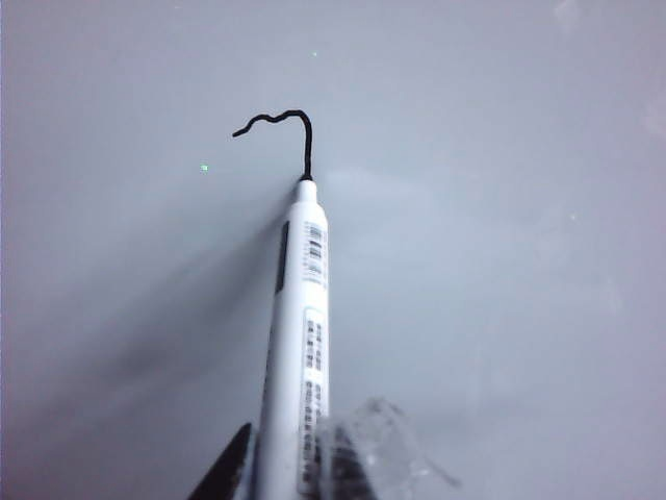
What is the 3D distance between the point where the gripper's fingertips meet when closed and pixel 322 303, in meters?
0.04

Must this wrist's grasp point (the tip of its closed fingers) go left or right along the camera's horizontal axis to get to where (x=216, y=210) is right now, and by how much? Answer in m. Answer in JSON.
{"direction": "left", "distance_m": 0.038}

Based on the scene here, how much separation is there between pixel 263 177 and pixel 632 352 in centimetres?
14.2

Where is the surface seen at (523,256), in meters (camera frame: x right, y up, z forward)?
(0.062, -0.003, 0.159)

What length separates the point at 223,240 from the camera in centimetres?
18.5

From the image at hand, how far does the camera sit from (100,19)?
0.560ft

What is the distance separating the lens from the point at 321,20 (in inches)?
5.92

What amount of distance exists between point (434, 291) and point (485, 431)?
6.3 cm

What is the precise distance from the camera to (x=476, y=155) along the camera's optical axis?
153 mm

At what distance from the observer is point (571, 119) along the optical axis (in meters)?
0.14

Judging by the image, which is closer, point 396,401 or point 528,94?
point 528,94

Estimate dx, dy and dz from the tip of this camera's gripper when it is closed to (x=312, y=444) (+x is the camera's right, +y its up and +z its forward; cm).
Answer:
(0.4, -0.1, -0.2)

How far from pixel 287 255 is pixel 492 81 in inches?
3.23

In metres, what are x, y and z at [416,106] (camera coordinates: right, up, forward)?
(0.025, 0.046, 0.153)

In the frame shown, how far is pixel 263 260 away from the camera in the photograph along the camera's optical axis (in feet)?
0.60

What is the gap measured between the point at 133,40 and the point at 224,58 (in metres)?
0.04

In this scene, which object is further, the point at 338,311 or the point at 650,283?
the point at 338,311

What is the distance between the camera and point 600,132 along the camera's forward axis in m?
0.14

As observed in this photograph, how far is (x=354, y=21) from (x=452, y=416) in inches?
5.83

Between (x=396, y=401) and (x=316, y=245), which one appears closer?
(x=316, y=245)

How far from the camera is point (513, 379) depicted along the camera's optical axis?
177 millimetres

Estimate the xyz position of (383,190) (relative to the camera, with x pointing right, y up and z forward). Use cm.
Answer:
(1.6, 2.0, 16.5)

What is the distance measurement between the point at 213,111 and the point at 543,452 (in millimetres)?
181

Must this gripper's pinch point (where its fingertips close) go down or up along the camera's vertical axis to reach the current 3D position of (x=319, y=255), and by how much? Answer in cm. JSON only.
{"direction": "up", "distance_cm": 3.5}

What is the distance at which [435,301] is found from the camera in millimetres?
174
